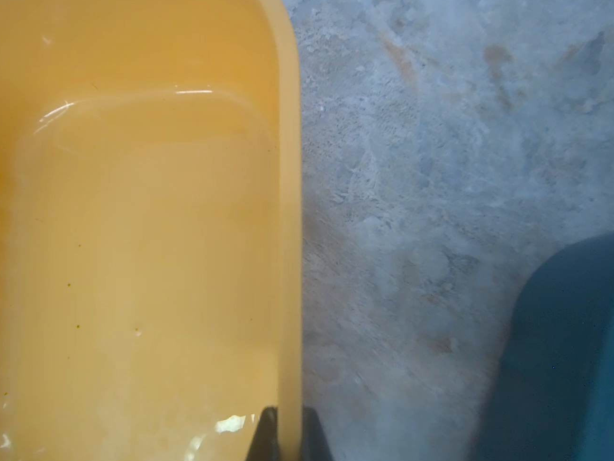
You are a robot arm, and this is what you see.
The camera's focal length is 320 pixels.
(1) How far is the spot at column 91, row 21 from me, looking through this camera?
Solution: About 12.6 centimeters.
(2) How far is the spot at column 350, row 279 from me, looking through this camera?
Solution: About 14.4 centimeters.
(3) How far is the yellow tub located at column 55, row 206 from me, looking through this camera?
Solution: About 15.3 centimeters.
